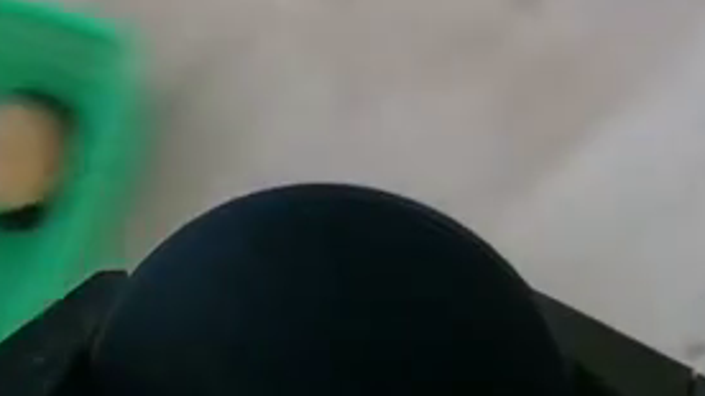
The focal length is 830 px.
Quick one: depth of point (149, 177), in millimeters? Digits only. 243
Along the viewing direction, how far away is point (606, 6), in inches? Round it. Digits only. 9
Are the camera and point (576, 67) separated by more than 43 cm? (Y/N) N
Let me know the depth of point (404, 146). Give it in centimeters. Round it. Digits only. 23
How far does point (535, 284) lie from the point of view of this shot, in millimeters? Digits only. 225
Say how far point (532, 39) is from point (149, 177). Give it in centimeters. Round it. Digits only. 11
